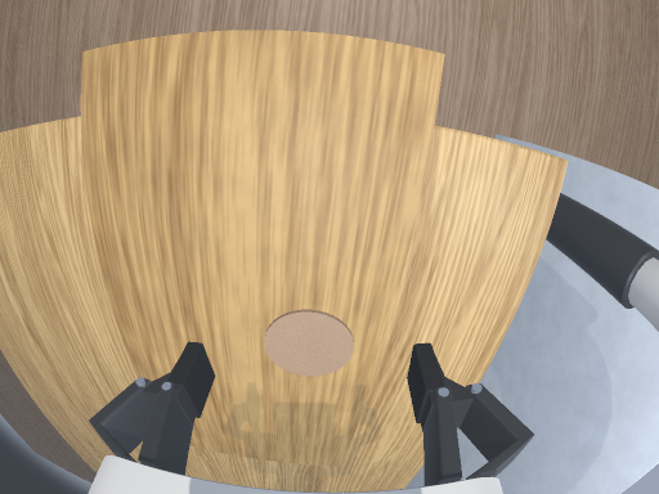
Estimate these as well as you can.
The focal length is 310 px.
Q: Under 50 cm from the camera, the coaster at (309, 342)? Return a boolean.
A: true
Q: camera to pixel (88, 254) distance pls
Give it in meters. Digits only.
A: 0.261
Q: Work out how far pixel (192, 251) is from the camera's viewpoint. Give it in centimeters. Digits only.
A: 25.9
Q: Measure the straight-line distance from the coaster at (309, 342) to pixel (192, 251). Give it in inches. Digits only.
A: 5.6
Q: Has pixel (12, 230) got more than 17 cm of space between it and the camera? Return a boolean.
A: true
